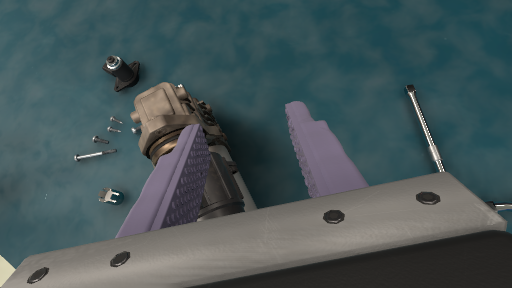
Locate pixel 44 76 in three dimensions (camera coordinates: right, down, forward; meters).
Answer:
(-0.338, -0.108, 0.485)

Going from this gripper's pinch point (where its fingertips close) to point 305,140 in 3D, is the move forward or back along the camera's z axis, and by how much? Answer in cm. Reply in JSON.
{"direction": "back", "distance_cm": 5.6}

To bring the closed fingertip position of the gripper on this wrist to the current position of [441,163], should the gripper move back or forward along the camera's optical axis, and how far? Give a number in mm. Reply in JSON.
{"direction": "forward", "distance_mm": 149}

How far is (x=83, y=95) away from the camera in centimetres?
46.0

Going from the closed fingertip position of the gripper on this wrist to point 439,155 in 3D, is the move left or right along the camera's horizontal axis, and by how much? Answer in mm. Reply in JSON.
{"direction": "right", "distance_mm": 210}

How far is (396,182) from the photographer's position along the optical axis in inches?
2.89

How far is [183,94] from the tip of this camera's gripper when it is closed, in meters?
0.113

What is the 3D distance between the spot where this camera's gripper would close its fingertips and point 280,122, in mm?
216

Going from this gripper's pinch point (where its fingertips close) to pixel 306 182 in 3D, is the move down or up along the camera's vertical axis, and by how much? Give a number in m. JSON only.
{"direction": "down", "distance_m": 0.024}

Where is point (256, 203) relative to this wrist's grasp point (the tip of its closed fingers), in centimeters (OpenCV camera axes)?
(0.6, 8.0, 18.1)

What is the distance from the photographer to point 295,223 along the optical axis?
2.70 inches

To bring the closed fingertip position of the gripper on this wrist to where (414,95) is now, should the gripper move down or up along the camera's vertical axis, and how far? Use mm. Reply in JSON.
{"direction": "up", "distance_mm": 52}

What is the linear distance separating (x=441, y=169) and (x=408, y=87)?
109 millimetres

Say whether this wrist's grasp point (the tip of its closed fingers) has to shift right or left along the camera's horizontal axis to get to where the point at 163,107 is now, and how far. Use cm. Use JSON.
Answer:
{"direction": "left", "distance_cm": 7.4}

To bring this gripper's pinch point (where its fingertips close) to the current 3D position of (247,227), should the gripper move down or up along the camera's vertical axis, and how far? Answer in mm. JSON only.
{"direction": "down", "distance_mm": 27}

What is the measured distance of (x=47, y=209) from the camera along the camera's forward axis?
0.405 m

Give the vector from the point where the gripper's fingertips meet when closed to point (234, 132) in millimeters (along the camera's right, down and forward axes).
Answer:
(-23, -8, 217)

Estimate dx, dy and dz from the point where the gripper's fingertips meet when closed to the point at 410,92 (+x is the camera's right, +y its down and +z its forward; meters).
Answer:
(0.195, -0.056, 0.187)
